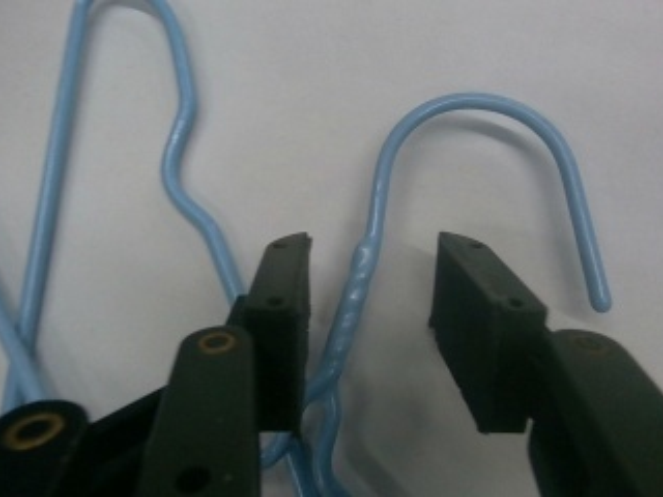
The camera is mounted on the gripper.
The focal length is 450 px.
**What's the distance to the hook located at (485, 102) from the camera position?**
around 117 mm

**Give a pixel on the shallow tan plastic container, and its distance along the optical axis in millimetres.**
This photo doesn't show any shallow tan plastic container.

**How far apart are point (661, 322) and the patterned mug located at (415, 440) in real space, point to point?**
This image doesn't seem to have a patterned mug in it.

